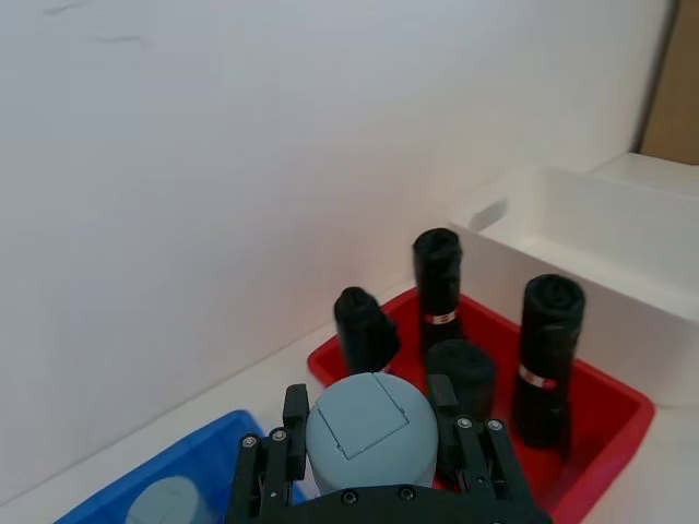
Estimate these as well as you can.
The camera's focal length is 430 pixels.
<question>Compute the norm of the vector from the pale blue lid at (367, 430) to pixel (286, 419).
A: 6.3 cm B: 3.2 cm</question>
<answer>B: 3.2 cm</answer>
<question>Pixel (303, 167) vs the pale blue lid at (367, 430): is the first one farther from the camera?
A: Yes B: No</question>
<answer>A: Yes</answer>
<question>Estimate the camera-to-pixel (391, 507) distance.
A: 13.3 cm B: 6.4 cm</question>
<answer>A: 13.3 cm</answer>
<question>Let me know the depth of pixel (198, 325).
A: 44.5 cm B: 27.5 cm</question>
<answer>A: 44.5 cm</answer>
